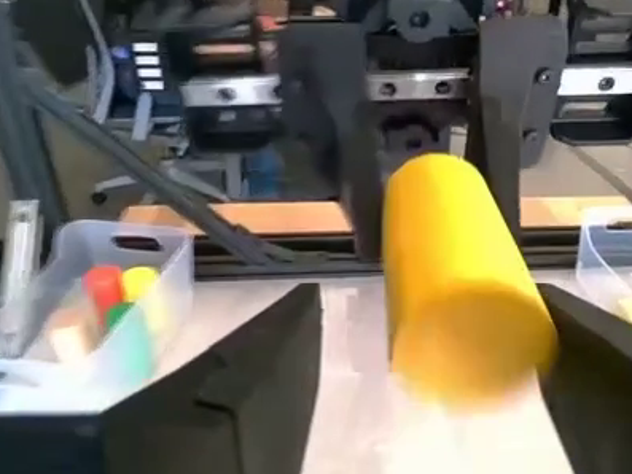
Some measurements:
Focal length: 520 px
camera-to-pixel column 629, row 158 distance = 301.5 cm
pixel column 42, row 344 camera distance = 50.9 cm
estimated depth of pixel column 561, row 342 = 8.6 cm
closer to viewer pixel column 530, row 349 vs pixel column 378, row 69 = pixel column 530, row 349
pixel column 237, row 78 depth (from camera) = 19.1 cm
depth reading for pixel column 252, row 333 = 8.1 cm
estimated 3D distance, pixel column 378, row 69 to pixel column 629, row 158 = 345.8 cm
